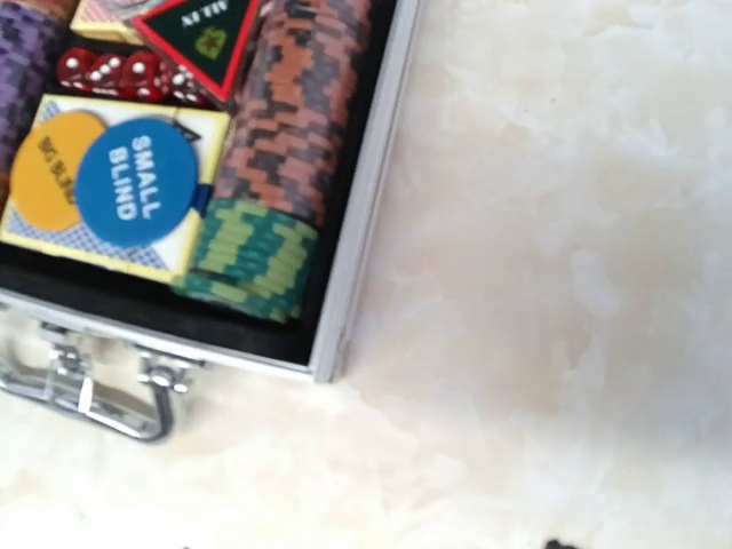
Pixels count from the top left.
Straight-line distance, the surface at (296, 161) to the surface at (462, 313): 3.1 inches.
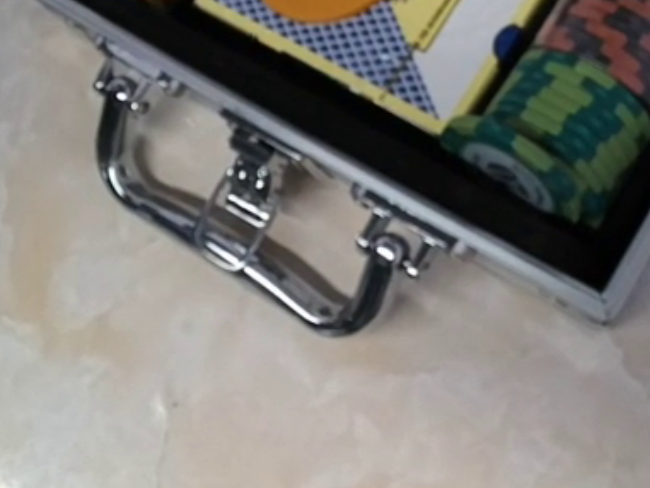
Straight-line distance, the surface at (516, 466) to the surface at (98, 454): 4.8 inches.
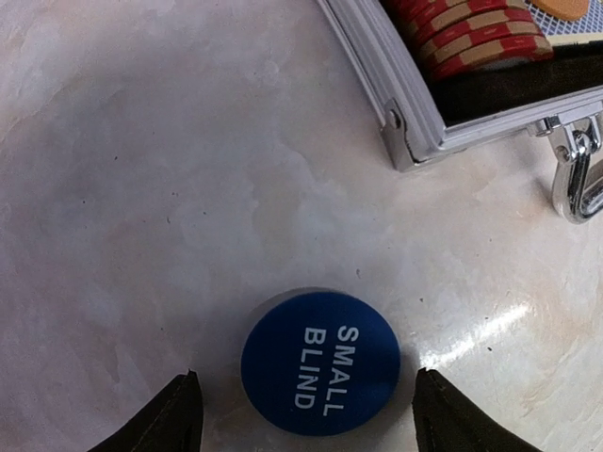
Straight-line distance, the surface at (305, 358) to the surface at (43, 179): 4.5 inches.
